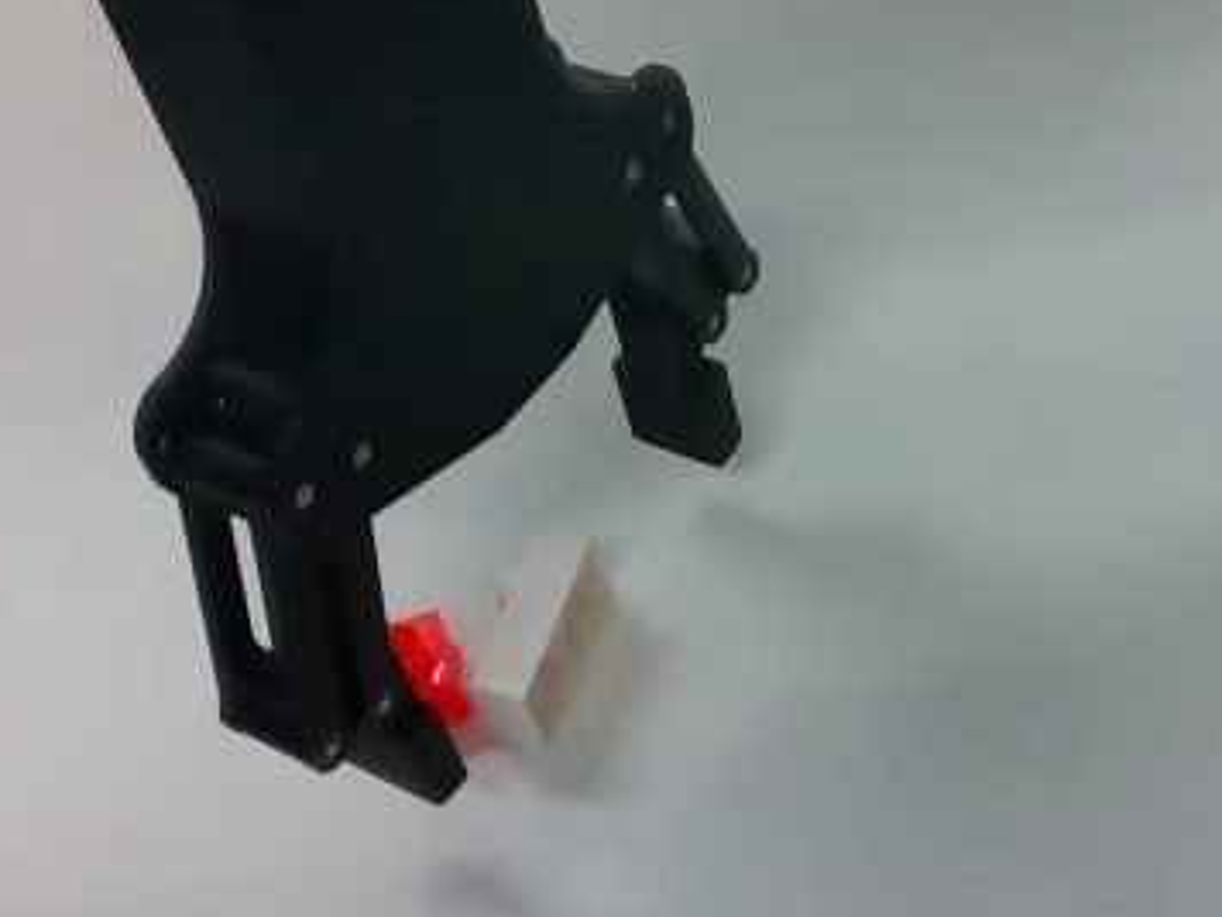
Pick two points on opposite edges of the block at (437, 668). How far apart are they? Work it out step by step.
Actual size ≈ 1.9 cm
Opposite edges: (410, 615), (464, 722)
Size in the image = √((464 − 410)² + (722 − 615)²) = 120 px
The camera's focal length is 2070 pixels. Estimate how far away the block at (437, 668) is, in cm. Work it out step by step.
Distance from the camera = focal length × actual size / size in the image = 2070 × 1.9 / 120 = 32.8 cm
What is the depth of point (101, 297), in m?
0.400
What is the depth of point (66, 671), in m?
0.346
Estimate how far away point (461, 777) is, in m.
0.294
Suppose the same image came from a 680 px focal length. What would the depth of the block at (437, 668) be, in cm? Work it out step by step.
Distance from the camera = focal length × actual size / size in the image = 680 × 1.9 / 120 = 10.8 cm
